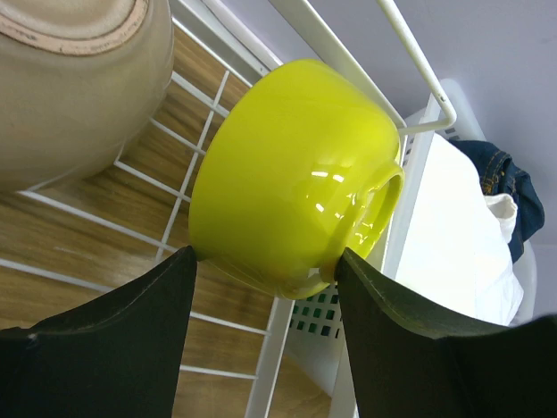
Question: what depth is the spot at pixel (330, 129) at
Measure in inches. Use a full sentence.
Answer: The spot at pixel (330, 129) lies at roughly 4.8 in from the camera.

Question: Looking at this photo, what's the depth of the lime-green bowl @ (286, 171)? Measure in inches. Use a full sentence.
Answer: The range from the camera to the lime-green bowl @ (286, 171) is 4.6 in.

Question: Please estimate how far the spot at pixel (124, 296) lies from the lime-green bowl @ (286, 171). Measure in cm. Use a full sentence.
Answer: Between the spot at pixel (124, 296) and the lime-green bowl @ (286, 171), the distance is 6.2 cm.

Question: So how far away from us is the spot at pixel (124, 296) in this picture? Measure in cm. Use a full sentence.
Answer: Relative to the camera, the spot at pixel (124, 296) sits at a depth of 9.3 cm.

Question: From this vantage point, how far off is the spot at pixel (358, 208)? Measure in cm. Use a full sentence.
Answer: The spot at pixel (358, 208) has a depth from the camera of 13.0 cm.

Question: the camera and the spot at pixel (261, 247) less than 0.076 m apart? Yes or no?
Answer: No

